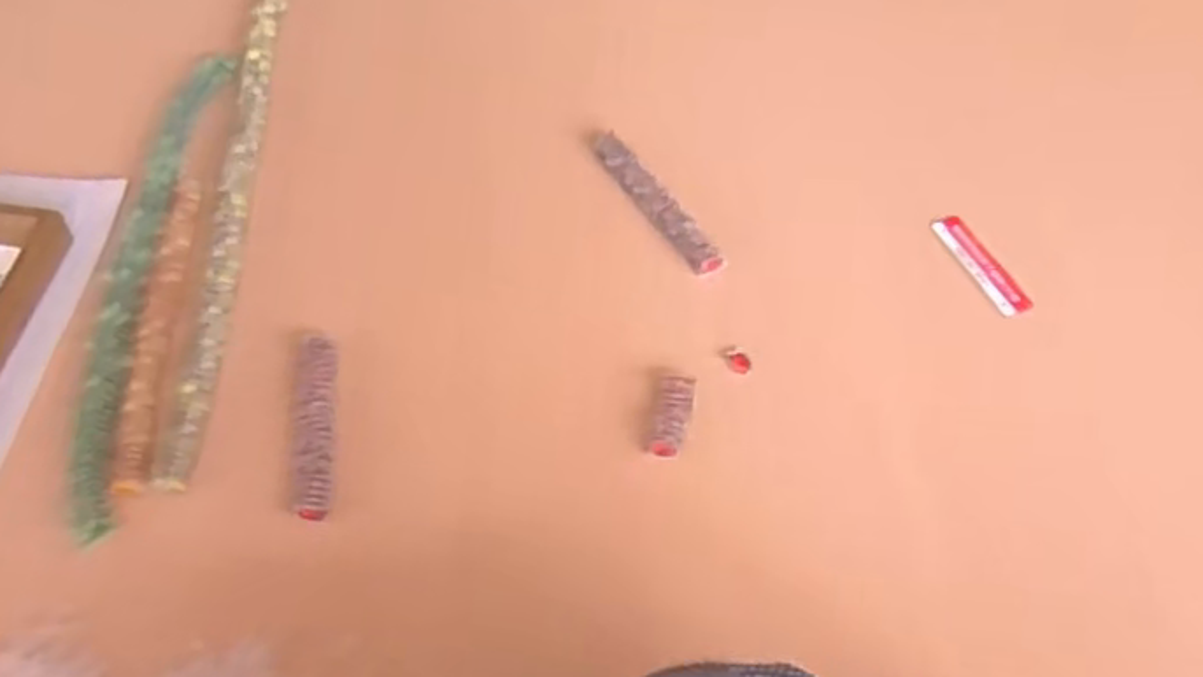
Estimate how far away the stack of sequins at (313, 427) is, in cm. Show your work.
Opposite edges: (315, 335), (311, 520)
True size: about 8.4 cm
Size in pixels = sqrt((315 - 311)^2 + (520 - 335)^2) = 185 px
Focal length: about 1080 px
Depth = focal length * true size / size in pixels = 1080 * 8.4 / 185 = 49.0 cm
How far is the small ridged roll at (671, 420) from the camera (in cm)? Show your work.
Opposite edges: (678, 374), (663, 457)
True size: about 4.0 cm
Size in pixels = sqrt((678 - 663)^2 + (457 - 374)^2) = 84 px
Depth = focal length * true size / size in pixels = 1080 * 4.0 / 84 = 51.4 cm
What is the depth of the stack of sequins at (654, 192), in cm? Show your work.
Opposite edges: (590, 130), (715, 270)
True size: about 10.2 cm
Size in pixels = sqrt((715 - 590)^2 + (270 - 130)^2) = 188 px
Depth = focal length * true size / size in pixels = 1080 * 10.2 / 188 = 58.6 cm
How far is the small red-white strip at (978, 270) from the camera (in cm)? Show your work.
Opposite edges: (940, 217), (1021, 313)
True size: about 6.8 cm
Size in pixels = sqrt((1021 - 940)^2 + (313 - 217)^2) = 126 px
Depth = focal length * true size / size in pixels = 1080 * 6.8 / 126 = 58.3 cm
